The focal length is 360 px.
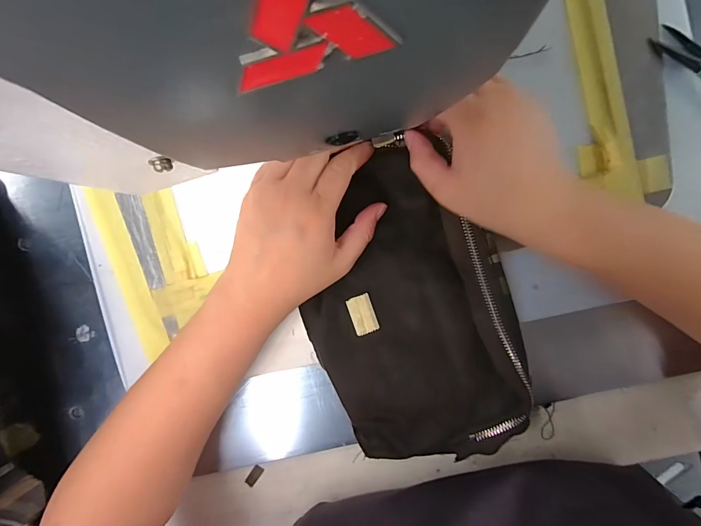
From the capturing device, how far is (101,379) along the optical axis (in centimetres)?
30.1

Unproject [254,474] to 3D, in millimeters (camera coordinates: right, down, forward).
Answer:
(-82, 181, 310)

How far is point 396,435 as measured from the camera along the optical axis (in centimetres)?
28.7

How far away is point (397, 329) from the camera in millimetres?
275

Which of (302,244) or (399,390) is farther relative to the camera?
(399,390)

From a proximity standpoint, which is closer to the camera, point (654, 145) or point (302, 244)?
point (302, 244)

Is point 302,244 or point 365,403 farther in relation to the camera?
point 365,403

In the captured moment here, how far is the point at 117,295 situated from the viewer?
29.5 centimetres

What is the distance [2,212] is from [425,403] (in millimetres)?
384

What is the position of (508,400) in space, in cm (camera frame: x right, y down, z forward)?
(11.9, 10.4, 27.3)

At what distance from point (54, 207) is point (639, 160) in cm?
45.2

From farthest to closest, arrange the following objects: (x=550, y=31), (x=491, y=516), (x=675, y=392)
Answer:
(x=675, y=392) → (x=550, y=31) → (x=491, y=516)

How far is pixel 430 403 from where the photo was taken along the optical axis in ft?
0.913

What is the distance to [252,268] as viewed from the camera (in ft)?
0.793

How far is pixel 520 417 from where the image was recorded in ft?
0.873

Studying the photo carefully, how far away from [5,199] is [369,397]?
1.109 feet

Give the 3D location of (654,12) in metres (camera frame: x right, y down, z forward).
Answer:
(0.215, -0.177, 0.256)

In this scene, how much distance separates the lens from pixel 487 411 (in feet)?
0.921

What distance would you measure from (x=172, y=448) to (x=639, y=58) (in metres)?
0.430

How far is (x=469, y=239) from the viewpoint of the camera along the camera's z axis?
0.883ft

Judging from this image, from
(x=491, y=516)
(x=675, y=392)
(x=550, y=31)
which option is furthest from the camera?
(x=675, y=392)

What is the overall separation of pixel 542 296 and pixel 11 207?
17.12 inches

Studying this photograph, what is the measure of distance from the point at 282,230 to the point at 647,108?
274mm
